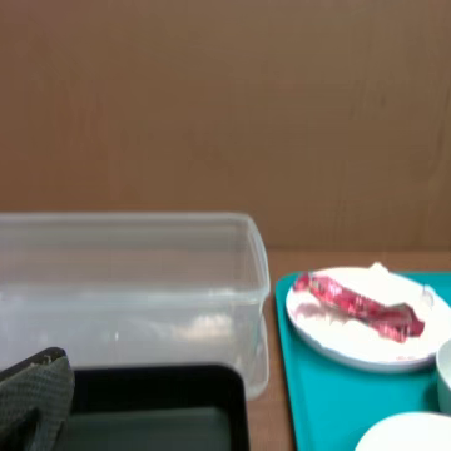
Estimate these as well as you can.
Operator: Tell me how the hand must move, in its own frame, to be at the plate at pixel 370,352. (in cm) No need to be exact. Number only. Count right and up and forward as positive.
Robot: +10, -22, +24
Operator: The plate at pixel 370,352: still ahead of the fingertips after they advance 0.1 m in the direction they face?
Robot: yes
